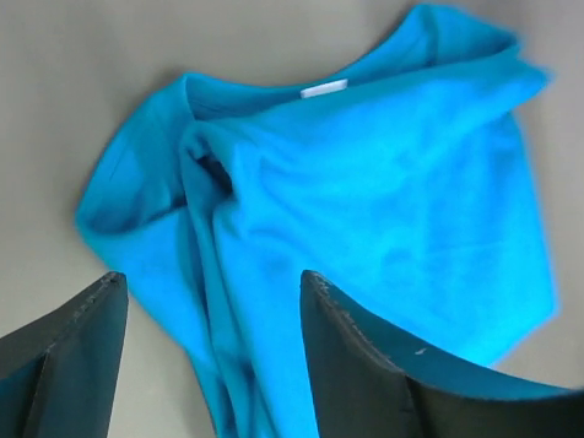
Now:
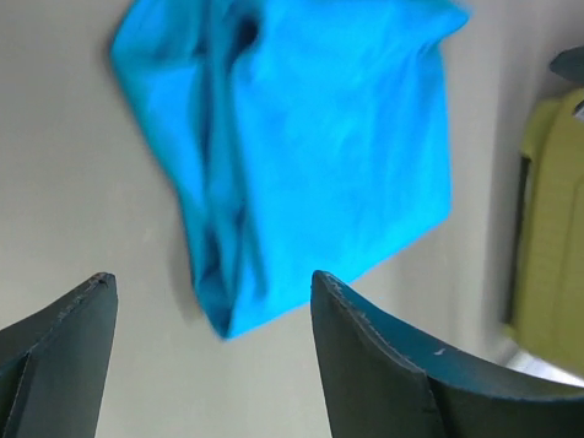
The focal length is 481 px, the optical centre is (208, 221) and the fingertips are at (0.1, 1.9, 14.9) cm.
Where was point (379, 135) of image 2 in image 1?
[437, 241]
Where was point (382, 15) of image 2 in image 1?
[419, 102]
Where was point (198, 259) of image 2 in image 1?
[215, 409]
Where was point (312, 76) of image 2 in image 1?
[328, 197]
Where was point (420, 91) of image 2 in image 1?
[492, 173]
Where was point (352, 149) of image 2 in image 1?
[399, 264]
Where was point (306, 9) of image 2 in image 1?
[303, 124]
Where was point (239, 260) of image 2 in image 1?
[253, 421]
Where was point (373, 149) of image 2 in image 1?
[430, 258]
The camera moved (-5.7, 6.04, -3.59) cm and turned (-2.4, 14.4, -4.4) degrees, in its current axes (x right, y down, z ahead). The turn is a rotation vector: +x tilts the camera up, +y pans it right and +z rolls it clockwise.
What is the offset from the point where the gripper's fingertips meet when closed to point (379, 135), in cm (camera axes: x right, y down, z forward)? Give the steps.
Match in image 1: (437, 241)
Lens distortion: small
Without the rotation = (437, 241) rotated by (2.4, -14.4, 4.4) degrees = (301, 232)
Shift in y = 232 - 135 = 97 px
Pixels from centre = 232 - 221 = 11 px
Depth = (focal length * move down - pixels from centre * move ahead) / shift = (481 * 6.04 - 11 * (-3.59)) / 97 = (2905.24 - (-39.49)) / 97 = 2944.73 / 97 = 30.4 cm
Right of the camera = (x - centre x) * depth / focal length = (379 - 208) * 30.4 / 481 = 10.8 cm
Down from the camera = (y - centre y) * depth / focal length = (135 - 221) * 30.4 / 481 = -5.4 cm
Offset = (right, down, depth) - fingertips = (10.8, -5.4, 30.4) - (0.1, 1.9, 14.9) = (10.7, -7.3, 15.5) cm
Between the fingers? no
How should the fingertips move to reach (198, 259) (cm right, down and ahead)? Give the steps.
Match in image 1: (215, 409)
Lens distortion: small
Without the rotation = (215, 409) rotated by (2.4, -14.4, 4.4) degrees = (79, 387)
Shift in y = 387 - 259 = 128 px
Pixels from centre = 387 - 221 = 166 px
Depth = (focal length * move down - pixels from centre * move ahead) / shift = (481 * 6.04 - 166 * (-3.59)) / 128 = (2905.24 - (-595.94)) / 128 = 3501.18 / 128 = 27.4 cm
Right of the camera = (x - centre x) * depth / focal length = (198 - 208) * 27.4 / 481 = -0.6 cm
Down from the camera = (y - centre y) * depth / focal length = (259 - 221) * 27.4 / 481 = 2.2 cm
Offset = (right, down, depth) - fingertips = (-0.6, 2.2, 27.4) - (0.1, 1.9, 14.9) = (-0.7, 0.3, 12.5) cm
Between the fingers? no
